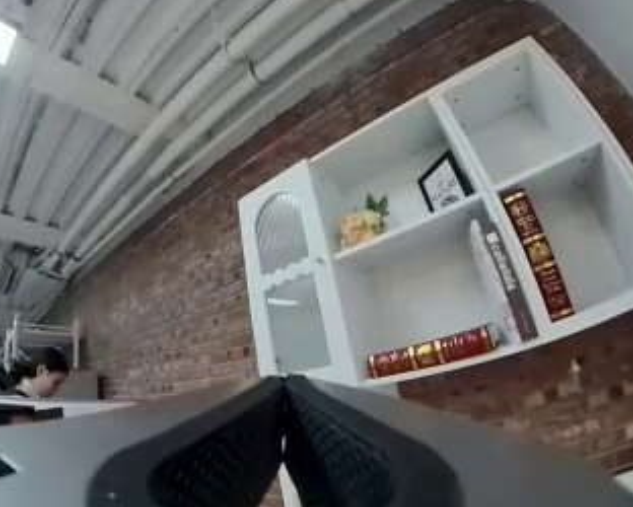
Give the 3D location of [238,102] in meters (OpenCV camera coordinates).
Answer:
(-0.360, -0.706, 1.301)

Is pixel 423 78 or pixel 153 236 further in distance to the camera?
pixel 153 236

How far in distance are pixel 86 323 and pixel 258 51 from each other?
2.802 m

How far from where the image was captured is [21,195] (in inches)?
74.52

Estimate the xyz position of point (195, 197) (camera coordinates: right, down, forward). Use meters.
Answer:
(-0.733, -0.335, 1.754)

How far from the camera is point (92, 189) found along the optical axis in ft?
6.783

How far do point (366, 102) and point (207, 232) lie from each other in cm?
104.7

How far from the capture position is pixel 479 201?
62.9cm

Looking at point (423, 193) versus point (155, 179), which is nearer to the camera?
point (423, 193)

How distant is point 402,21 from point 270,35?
0.598 metres

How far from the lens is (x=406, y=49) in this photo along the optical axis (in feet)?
3.674

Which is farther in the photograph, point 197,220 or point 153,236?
point 153,236

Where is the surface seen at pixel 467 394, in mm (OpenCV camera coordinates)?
(436, 408, 811)

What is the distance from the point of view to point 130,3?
3.291ft

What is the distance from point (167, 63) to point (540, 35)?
1.721 meters

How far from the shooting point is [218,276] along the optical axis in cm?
148.7

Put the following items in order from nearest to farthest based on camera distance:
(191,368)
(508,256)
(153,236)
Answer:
(508,256) < (191,368) < (153,236)

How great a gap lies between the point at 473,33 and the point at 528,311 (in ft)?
3.493

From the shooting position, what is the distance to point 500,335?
65.4 cm

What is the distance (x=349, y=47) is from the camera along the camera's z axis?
1.233m

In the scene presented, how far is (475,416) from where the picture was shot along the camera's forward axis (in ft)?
2.576

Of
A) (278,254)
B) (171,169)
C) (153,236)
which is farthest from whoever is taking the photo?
(153,236)

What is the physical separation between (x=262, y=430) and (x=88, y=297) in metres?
3.286
